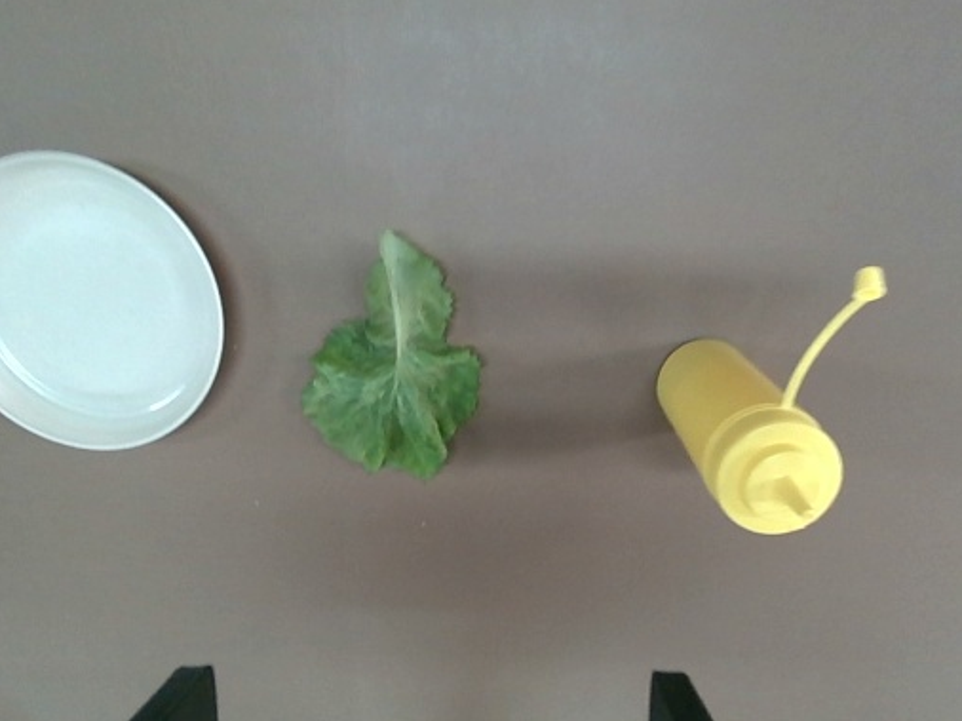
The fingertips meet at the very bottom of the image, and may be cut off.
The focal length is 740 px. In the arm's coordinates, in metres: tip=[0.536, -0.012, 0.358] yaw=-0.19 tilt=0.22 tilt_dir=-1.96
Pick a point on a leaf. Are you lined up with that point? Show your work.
Leaf: pixel (390, 394)
Where the gripper would land: (490, 336)
Gap right in the picture ≈ -0.069 m
Gap up in the picture ≈ -0.037 m
Picture right, in the arm's axes = (cos(yaw), sin(yaw)) = (cos(-0.19), sin(-0.19)) = (0.982, -0.189)
Picture up, in the arm's axes = (-sin(yaw), cos(yaw)) = (0.189, 0.982)
Move = gap right × picture right + gap up × picture up = -0.069 × (0.982, -0.189) + (-0.037) × (0.189, 0.982) = (-0.075, -0.023) m
New position = tip + move = (0.536, -0.012) + (-0.075, -0.023) = (0.461, -0.035) m
Length of the move = √((-0.075)² + (-0.023)²) = 0.078 m
Lined up (within 0.02 m)? 0.078 ≥ 0.02, so no
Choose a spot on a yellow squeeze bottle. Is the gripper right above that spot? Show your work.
Yellow squeeze bottle: pixel (761, 451)
Where the gripper would land: (490, 336)
Gap right in the picture ≈ 0.113 m
Gap up in the picture ≈ 0.004 m
Picture right, in the arm's axes = (cos(yaw), sin(yaw)) = (cos(-0.19), sin(-0.19)) = (0.982, -0.189)
Picture up, in the arm's axes = (-sin(yaw), cos(yaw)) = (0.189, 0.982)
Move = gap right × picture right + gap up × picture up = 0.113 × (0.982, -0.189) + 0.004 × (0.189, 0.982) = (0.112, -0.017) m
New position = tip + move = (0.536, -0.012) + (0.112, -0.017) = (0.648, -0.029) m
Length of the move = √(0.112² + (-0.017)²) = 0.113 m
Lined up (within 0.02 m)? 0.113 ≥ 0.02, so no
